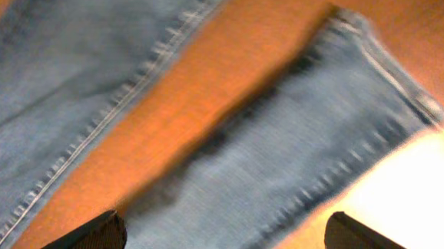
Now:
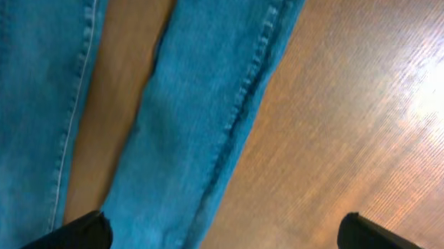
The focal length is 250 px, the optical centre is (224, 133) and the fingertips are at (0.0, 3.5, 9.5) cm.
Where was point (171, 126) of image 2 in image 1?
[208, 206]
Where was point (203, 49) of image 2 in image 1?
[279, 149]
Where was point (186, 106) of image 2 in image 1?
[232, 192]
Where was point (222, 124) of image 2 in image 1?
[260, 223]
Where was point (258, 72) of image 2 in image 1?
[323, 193]
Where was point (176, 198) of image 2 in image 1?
out of view
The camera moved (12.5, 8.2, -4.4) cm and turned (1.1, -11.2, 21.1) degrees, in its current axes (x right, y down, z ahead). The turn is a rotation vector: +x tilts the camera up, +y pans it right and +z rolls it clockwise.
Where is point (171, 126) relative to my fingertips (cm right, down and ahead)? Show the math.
Same point in image 1: (208, 206)
Lens distortion: small
Without the rotation = (208, 206) rotated by (-1.1, 11.2, -21.1) degrees = (285, 204)
Parallax in x = 285 - 171 = 114 px
Pixels from centre = 285 - 224 = 61 px
Depth = (focal length * move right - pixels from centre * move ahead) / parallax = (250 * 12.5 - 61 * (-4.4)) / 114 = (3125 - (-268.4)) / 114 = 3393.4 / 114 = 29.8 cm
Right of the camera = (x - centre x) * depth / focal length = (171 - 224) * 29.8 / 250 = -6.3 cm
Down from the camera = (y - centre y) * depth / focal length = (126 - 133) * 29.8 / 250 = -0.8 cm
Offset = (right, down, depth) - fingertips = (-6.3, -0.8, 29.8) - (0.0, 3.5, 9.5) = (-6.3, -4.3, 20.3) cm
Is that point where the fingertips would close? no
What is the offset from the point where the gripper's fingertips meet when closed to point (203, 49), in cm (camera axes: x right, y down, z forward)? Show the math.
Same point in image 1: (279, 149)
Lens distortion: small
Without the rotation = (279, 149) rotated by (-1.1, 11.2, -21.1) degrees = (335, 123)
Parallax in x = 335 - 203 = 132 px
Pixels from centre = 335 - 224 = 111 px
Depth = (focal length * move right - pixels from centre * move ahead) / parallax = (250 * 12.5 - 111 * (-4.4)) / 132 = (3125 - (-488.4)) / 132 = 3613.4 / 132 = 27.4 cm
Right of the camera = (x - centre x) * depth / focal length = (203 - 224) * 27.4 / 250 = -2.3 cm
Down from the camera = (y - centre y) * depth / focal length = (49 - 133) * 27.4 / 250 = -9.2 cm
Offset = (right, down, depth) - fingertips = (-2.3, -9.2, 27.4) - (0.0, 3.5, 9.5) = (-2.3, -12.7, 17.9) cm
Is that point where the fingertips would close? no
